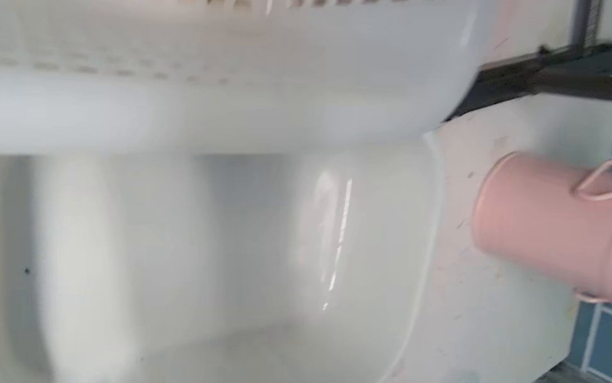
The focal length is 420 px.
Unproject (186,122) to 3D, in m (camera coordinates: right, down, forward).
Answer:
(-0.033, -0.017, 0.112)

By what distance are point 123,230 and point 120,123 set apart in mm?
127

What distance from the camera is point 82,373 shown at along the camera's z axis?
21.3 centimetres

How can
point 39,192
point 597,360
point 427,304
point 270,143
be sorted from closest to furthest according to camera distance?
point 270,143
point 39,192
point 427,304
point 597,360

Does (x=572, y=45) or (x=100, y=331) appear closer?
(x=100, y=331)

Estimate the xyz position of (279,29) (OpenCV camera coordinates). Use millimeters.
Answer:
(-16, -81, 229)

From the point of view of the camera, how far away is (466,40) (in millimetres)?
190

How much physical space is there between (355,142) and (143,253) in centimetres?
13.4

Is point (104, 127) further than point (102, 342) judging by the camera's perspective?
No

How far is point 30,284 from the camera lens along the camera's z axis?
186 mm

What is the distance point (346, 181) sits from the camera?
296 millimetres

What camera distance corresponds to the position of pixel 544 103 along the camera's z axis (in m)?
0.44

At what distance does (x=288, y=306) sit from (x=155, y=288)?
103mm

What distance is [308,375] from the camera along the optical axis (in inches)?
10.91

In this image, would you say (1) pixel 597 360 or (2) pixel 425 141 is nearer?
(2) pixel 425 141

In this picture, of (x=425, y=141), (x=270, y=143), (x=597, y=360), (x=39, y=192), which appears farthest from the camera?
(x=597, y=360)

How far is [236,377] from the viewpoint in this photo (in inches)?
10.17

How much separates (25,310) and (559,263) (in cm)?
36.9

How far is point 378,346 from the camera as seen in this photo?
0.960 feet

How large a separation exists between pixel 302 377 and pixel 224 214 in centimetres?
11.1

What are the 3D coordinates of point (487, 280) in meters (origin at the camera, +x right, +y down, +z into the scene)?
(0.171, 0.082, 0.468)

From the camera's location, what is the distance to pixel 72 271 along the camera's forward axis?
7.80 inches

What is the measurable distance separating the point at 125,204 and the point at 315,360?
162mm
